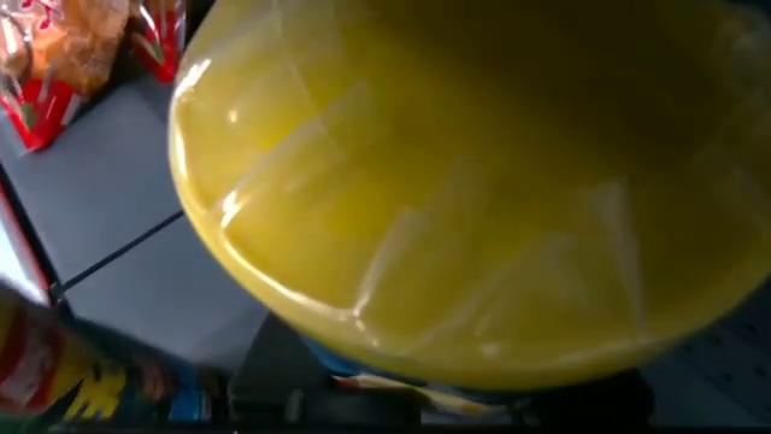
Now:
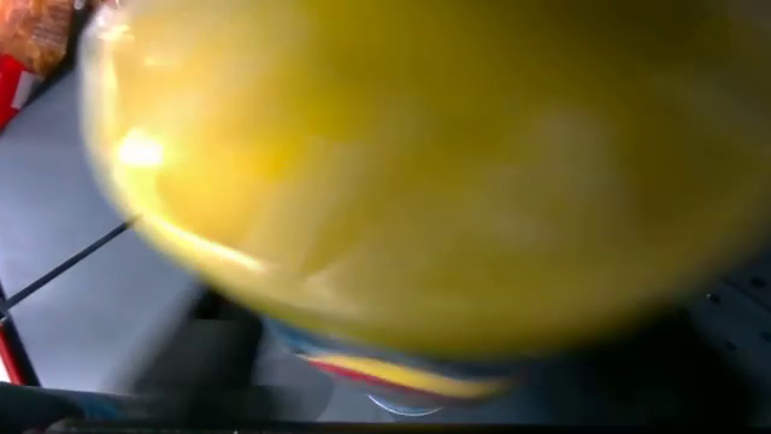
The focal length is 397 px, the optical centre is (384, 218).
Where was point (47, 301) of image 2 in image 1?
[96, 287]
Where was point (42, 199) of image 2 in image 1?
[88, 202]
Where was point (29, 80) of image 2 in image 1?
[77, 101]
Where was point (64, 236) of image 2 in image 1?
[108, 234]
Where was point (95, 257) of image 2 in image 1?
[136, 251]
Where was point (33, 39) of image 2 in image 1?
[84, 67]
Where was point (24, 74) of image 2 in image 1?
[74, 96]
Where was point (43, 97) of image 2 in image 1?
[88, 115]
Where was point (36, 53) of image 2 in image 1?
[85, 79]
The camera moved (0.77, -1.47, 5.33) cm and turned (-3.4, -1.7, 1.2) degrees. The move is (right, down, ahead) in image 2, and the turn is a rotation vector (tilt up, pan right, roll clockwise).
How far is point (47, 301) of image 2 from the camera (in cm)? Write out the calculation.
Same point in image 1: (96, 287)
Lens distortion: small
With the camera's turn undone = (96, 287) rotated by (3.4, 1.7, -1.2) degrees = (117, 267)
Parallax in x = 117 − 47 = 70 px
Pixels from centre = 117 − 384 = -267 px
Depth = (focal length × move right − pixels from centre × move ahead) ÷ parallax = (397 × 0.77 − (-267) × 5.33) ÷ 70 = (305.69 − (-1423.11)) ÷ 70 = 1728.8 ÷ 70 = 24.7 cm
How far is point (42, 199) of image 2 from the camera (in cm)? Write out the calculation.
Same point in image 1: (88, 202)
Lens distortion: small
With the camera's turn undone = (88, 202) rotated by (3.4, 1.7, -1.2) degrees = (104, 185)
Parallax in x = 104 − 42 = 62 px
Pixels from centre = 104 − 384 = -280 px
Depth = (focal length × move right − pixels from centre × move ahead) ÷ parallax = (397 × 0.77 − (-280) × 5.33) ÷ 62 = (305.69 − (-1492.4)) ÷ 62 = 1798.09 ÷ 62 = 29.0 cm
